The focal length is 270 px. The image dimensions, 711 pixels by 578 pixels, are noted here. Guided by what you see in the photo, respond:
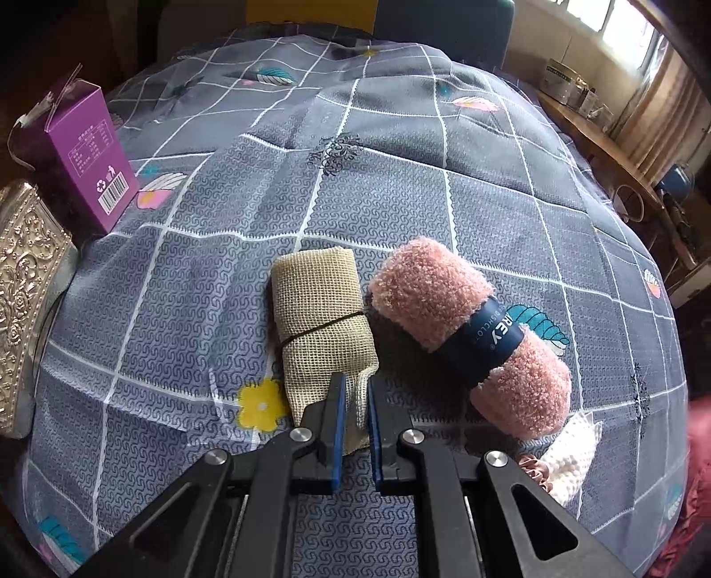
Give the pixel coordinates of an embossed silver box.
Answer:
(22,307)

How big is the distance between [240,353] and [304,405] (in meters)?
0.045

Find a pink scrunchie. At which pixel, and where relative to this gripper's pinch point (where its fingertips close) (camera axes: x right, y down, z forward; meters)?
[538,467], offset (0.087, 0.039, -0.037)

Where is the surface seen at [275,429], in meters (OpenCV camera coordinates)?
(-0.038, 0.058, 0.121)

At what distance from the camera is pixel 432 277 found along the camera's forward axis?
125 millimetres

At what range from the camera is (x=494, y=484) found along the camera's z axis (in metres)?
0.055

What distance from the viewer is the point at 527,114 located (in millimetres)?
277

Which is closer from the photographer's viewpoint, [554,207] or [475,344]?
[475,344]

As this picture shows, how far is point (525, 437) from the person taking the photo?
106 millimetres

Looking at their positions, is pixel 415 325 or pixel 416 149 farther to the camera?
pixel 416 149

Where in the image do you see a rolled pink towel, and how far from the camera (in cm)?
(467, 329), 11.8 cm

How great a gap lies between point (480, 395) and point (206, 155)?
29.3 cm

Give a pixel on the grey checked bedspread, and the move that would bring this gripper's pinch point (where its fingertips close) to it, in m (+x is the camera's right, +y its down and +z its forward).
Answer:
(222, 289), offset (-0.079, -0.049, 0.021)

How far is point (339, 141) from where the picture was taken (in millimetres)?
220

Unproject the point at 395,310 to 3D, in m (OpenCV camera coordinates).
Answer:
(0.020, 0.000, 0.132)

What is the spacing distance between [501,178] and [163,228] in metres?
0.306

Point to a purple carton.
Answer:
(89, 151)

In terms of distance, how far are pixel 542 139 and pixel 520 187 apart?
0.491 feet

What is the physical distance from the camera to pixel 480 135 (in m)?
0.240

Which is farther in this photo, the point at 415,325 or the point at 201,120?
the point at 201,120

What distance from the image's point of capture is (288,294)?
136 mm

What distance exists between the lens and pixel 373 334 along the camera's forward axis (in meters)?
0.148

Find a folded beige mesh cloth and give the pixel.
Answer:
(320,320)
